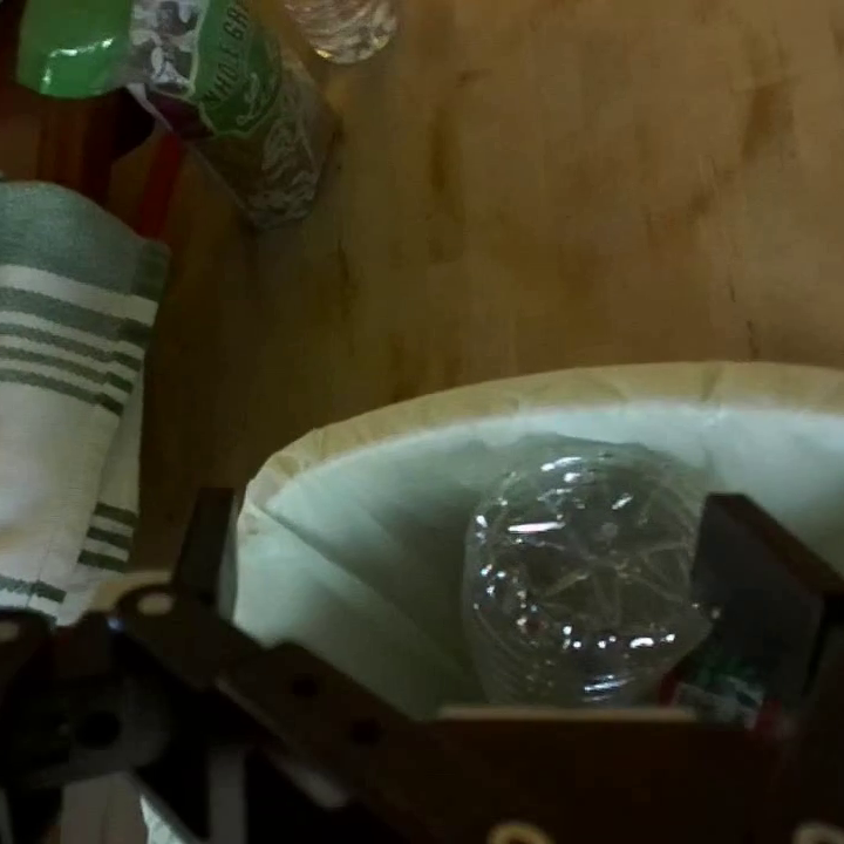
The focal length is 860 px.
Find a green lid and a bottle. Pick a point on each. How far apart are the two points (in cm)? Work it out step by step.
Green lid: at (83, 72), depth: about 38.9 cm
Bottle: at (192, 54), depth: about 41.3 cm
Gap in the image plane: about 5.0 cm
Depth gap = 41.3 - 38.9 = 2.4 cm
Total distance = sqrt(gap in the image plane^2 + depth gap^2) = sqrt(5.0^2 + 2.4^2) = 5.5 cm
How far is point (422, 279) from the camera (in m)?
0.489
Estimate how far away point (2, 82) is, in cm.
49.6
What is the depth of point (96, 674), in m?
0.111
